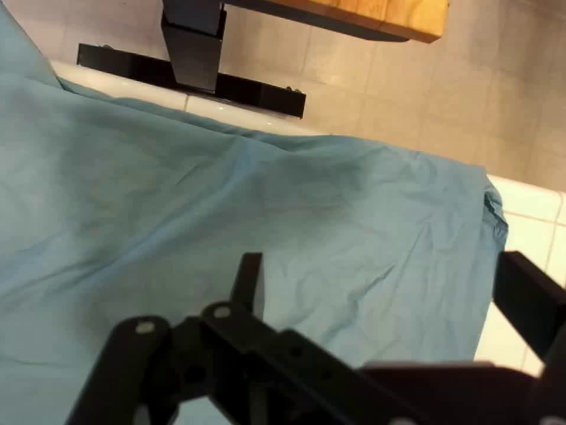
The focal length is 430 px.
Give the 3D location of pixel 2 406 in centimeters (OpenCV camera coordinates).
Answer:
(-27.3, 18.9, 43.3)

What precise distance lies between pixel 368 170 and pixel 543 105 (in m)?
1.636

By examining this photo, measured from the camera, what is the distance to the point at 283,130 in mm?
461

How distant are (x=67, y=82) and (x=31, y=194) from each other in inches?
4.40

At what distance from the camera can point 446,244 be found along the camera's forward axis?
0.484 metres

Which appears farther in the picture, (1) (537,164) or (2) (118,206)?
(1) (537,164)

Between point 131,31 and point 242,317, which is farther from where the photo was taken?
point 131,31

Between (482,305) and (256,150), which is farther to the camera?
(482,305)

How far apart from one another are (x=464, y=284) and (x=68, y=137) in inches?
17.76

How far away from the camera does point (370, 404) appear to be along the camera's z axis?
7.3cm

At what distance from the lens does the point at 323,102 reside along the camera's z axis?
1.535 meters

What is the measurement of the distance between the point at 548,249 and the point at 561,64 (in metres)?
1.572

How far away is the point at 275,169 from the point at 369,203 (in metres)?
0.111

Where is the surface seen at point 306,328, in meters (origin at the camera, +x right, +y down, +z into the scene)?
(0.026, 0.126, 0.468)

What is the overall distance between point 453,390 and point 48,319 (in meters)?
0.442

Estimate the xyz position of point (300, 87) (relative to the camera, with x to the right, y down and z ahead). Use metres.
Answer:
(0.062, -0.436, 1.513)

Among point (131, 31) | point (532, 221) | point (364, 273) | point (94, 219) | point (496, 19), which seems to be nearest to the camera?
point (94, 219)

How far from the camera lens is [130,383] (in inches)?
3.54

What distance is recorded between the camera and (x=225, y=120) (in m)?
0.453

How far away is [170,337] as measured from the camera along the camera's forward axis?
110 millimetres

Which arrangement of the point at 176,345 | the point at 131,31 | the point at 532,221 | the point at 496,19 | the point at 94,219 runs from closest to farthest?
the point at 176,345, the point at 94,219, the point at 532,221, the point at 131,31, the point at 496,19

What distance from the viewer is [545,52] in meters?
1.702

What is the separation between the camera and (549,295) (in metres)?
0.123
